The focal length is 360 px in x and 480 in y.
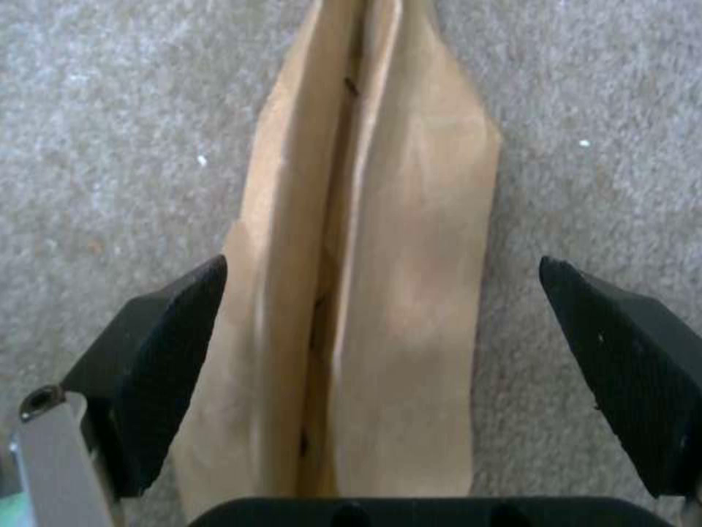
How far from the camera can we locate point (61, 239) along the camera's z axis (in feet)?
0.51

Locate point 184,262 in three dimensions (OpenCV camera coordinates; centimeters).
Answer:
(-7.1, 0.0, 15.1)

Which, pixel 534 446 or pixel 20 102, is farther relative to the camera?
pixel 20 102

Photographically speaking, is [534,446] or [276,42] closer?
[534,446]

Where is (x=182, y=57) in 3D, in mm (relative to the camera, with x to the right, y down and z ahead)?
(-78, -71, 163)

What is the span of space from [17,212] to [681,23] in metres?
0.29

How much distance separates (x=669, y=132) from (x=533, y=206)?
0.187ft

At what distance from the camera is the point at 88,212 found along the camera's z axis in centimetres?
15.6

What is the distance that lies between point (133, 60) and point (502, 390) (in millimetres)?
193

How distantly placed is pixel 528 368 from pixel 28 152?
22.7 centimetres

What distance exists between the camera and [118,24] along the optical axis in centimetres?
16.8

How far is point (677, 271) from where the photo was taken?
0.13 m

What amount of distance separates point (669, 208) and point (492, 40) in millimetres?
84

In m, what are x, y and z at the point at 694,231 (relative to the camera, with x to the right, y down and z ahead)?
(0.129, -0.009, 0.131)

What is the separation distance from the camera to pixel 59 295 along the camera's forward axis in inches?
6.01

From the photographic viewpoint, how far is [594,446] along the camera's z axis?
0.12 meters

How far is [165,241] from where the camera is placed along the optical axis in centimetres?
15.3

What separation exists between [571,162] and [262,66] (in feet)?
0.44

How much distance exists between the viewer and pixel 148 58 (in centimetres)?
16.4

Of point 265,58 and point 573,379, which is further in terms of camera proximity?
point 265,58

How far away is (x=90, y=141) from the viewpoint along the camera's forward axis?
0.529ft
